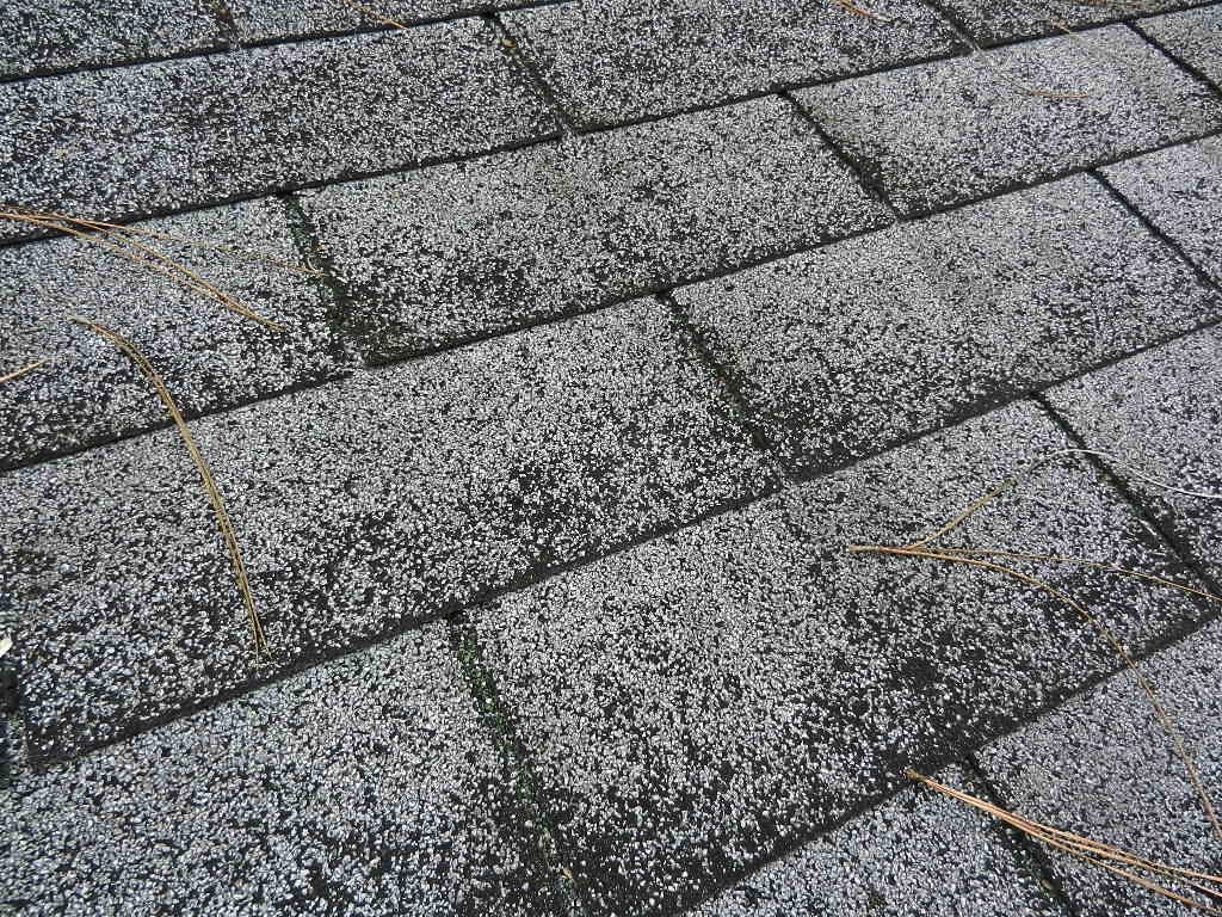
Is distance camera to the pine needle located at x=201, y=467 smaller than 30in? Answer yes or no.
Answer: Yes.
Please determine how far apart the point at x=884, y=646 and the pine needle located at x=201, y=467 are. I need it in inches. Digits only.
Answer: 11.4
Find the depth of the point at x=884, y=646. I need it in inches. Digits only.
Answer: 19.3
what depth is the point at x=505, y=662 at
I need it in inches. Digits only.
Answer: 18.5
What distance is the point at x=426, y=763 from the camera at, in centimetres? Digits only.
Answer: 44.6
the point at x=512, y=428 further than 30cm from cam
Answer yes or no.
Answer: Yes.
